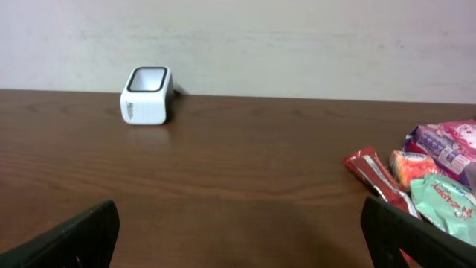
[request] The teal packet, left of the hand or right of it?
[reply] Right.
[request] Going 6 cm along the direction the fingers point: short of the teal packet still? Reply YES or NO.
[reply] YES.
